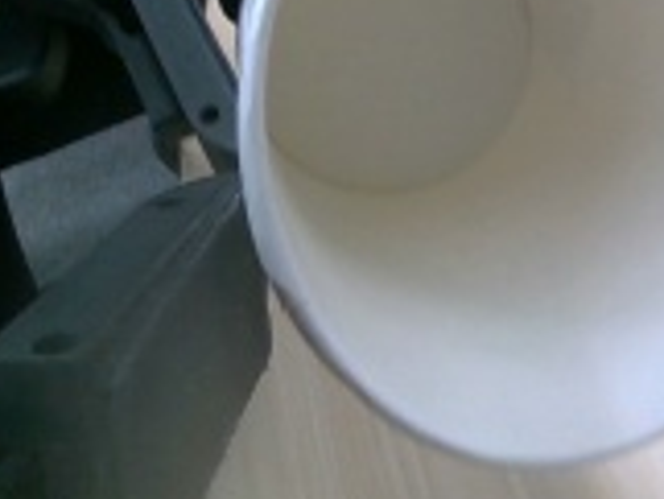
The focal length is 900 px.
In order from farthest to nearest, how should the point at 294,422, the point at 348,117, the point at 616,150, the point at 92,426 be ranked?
the point at 294,422
the point at 348,117
the point at 616,150
the point at 92,426

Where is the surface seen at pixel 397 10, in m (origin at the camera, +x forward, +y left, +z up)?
(0.146, -0.011, 0.039)

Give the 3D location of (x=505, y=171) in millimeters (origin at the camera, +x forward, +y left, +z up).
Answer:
(154, -30, 14)

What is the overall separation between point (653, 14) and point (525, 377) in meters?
0.054

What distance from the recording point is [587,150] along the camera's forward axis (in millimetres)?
140

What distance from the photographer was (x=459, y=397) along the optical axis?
4.14 inches

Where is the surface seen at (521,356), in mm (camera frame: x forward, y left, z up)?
(116, -25, -14)

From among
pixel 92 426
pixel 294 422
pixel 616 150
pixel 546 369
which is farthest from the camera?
pixel 294 422

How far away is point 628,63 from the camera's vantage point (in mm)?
129

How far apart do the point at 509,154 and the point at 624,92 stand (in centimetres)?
2.8

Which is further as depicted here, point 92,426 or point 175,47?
point 175,47

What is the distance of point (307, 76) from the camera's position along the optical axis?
0.495 feet

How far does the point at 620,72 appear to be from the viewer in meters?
0.131

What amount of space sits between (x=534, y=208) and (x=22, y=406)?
0.095 m

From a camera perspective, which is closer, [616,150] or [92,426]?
[92,426]

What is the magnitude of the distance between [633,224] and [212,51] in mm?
68

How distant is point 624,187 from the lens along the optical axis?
0.130 metres

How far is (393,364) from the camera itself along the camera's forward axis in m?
0.104

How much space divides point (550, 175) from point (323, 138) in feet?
0.130

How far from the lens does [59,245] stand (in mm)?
1594

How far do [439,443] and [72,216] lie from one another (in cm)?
161.2

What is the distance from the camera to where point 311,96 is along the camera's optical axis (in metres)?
0.153

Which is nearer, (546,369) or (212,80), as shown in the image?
(546,369)
